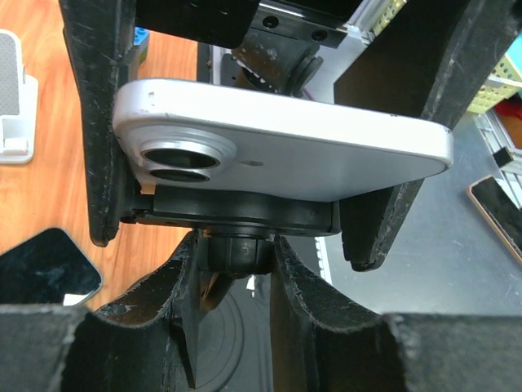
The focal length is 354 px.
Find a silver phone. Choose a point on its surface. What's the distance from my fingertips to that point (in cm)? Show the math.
Where the fingertips would meet: pixel (238, 240), depth ≈ 14.9 cm
Silver phone: pixel (297, 135), depth ≈ 6.2 cm
Forward = object depth - fingertip depth = 6.2 - 14.9 = -8.7 cm
Right of the fingertips ≈ 1.1 cm
Down from the fingertips ≈ -2.9 cm
Total distance = √(forward² + right² + down²) = √((-8.7)² + 1.1² + (-2.9)²) = 9.2 cm
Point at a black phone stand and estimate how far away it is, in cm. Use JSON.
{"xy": [240, 214], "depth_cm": 11.3}
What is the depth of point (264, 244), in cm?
12.4
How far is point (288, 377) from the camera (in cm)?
7.9
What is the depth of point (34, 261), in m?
0.286
